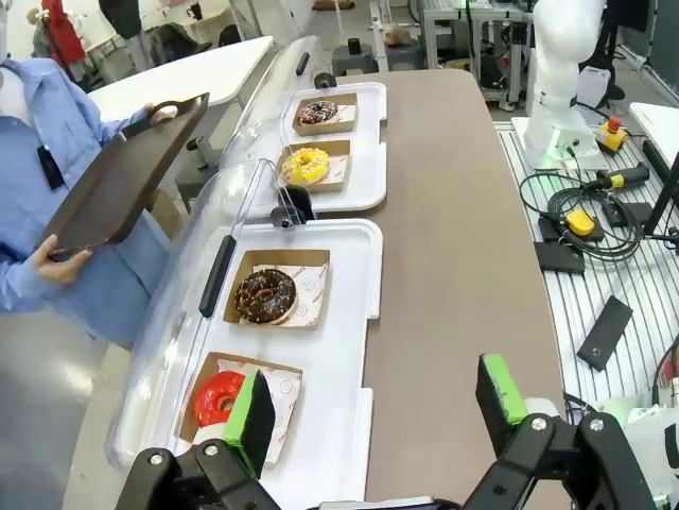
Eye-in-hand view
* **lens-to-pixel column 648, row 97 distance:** 2.23 m
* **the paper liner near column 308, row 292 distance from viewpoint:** 0.57 m
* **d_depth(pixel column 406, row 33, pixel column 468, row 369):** 1.86 m
